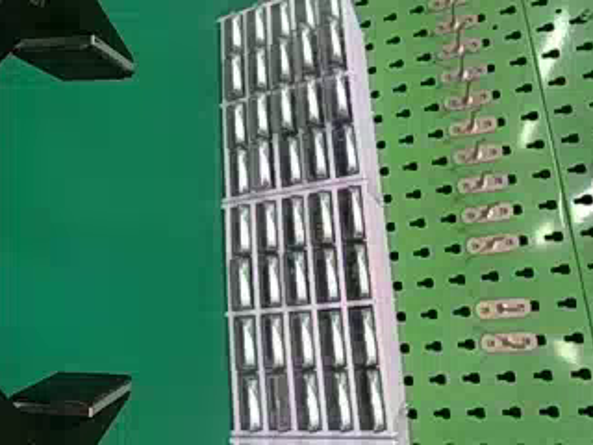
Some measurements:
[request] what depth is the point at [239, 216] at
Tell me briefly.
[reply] Somewhere near 60.1 cm.
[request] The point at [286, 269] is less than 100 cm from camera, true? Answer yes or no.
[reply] yes
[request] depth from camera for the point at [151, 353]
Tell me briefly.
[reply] Around 44.3 cm.
